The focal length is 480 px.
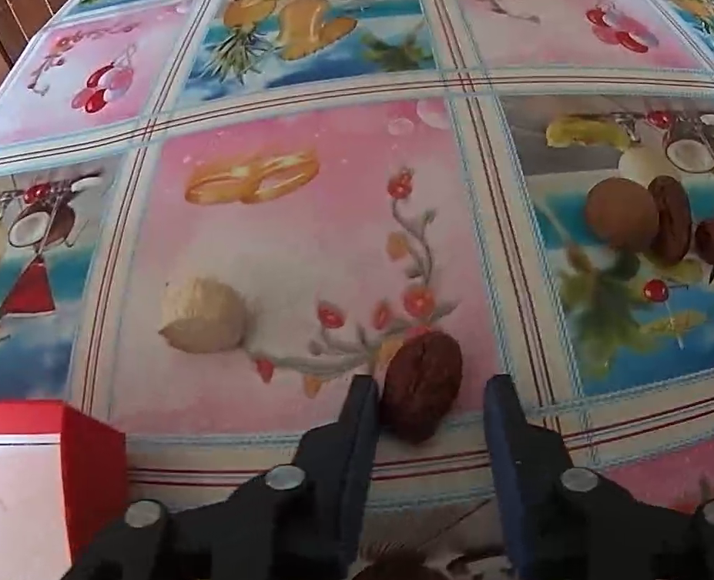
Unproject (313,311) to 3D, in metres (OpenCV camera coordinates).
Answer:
(-0.013, 0.006, 0.139)

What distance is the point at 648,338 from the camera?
12.0 cm

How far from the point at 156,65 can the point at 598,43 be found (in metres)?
0.227

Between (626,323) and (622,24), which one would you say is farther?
(622,24)

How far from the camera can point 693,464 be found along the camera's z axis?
0.100 meters

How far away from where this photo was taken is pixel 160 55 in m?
0.220

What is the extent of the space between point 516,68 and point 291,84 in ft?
0.321

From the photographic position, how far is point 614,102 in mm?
166

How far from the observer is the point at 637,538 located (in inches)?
2.28

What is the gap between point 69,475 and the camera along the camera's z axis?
0.085 m

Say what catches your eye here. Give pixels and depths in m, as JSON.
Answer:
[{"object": "dried red date", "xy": [420, 385], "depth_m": 0.113}, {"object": "fruit-print cloth", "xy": [542, 19], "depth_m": 0.200}]

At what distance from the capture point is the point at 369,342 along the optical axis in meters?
0.132

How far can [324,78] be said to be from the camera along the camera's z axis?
190 mm

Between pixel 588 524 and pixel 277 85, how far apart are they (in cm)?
19.5

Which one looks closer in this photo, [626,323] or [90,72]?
[626,323]

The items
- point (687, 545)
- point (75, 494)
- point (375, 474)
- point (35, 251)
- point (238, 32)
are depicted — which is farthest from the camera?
point (238, 32)

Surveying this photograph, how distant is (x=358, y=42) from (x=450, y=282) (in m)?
0.133

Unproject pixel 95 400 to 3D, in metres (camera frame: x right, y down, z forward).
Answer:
(-0.085, 0.035, 0.133)
